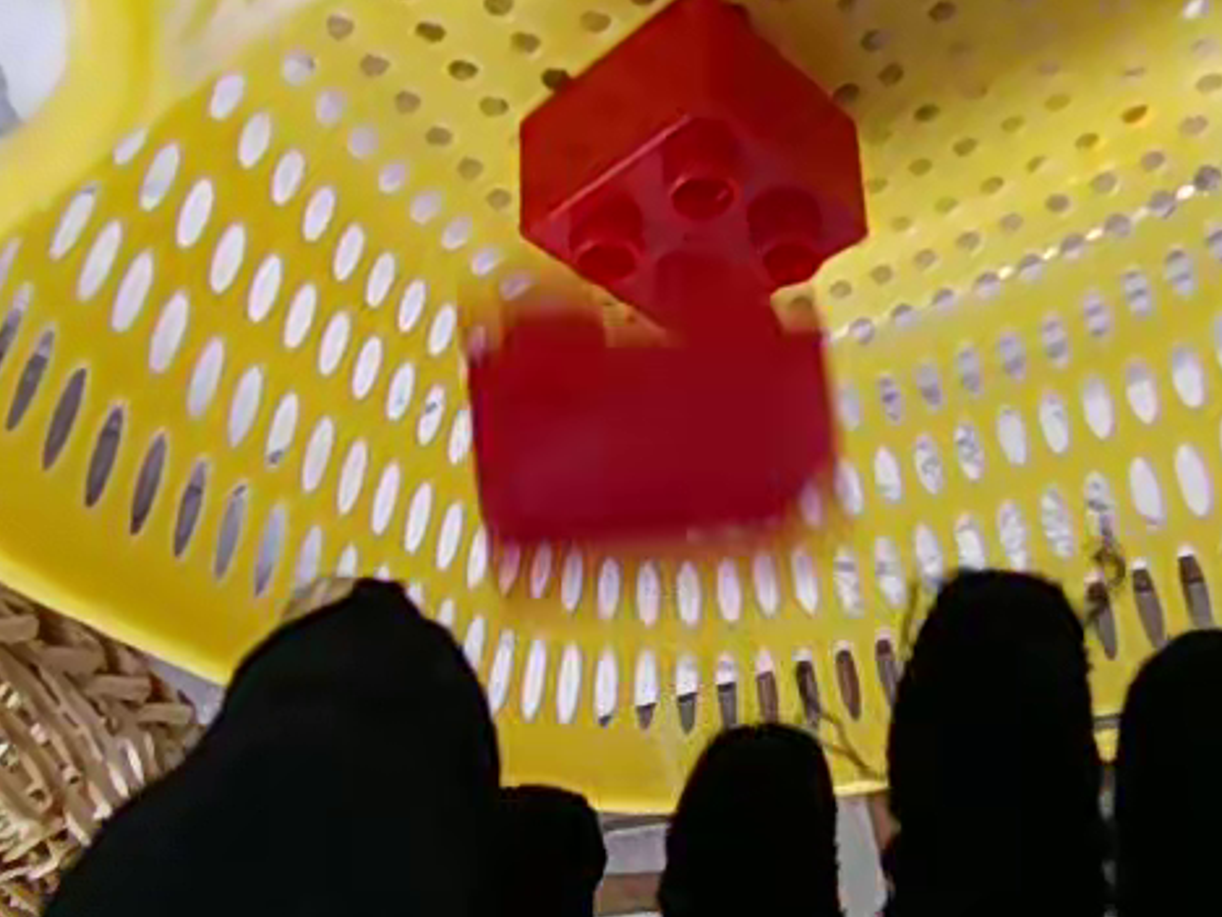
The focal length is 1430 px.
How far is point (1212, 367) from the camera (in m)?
0.20
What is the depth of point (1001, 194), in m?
0.20
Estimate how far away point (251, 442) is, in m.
0.18
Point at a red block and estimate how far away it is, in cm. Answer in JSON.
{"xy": [693, 150], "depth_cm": 16.4}
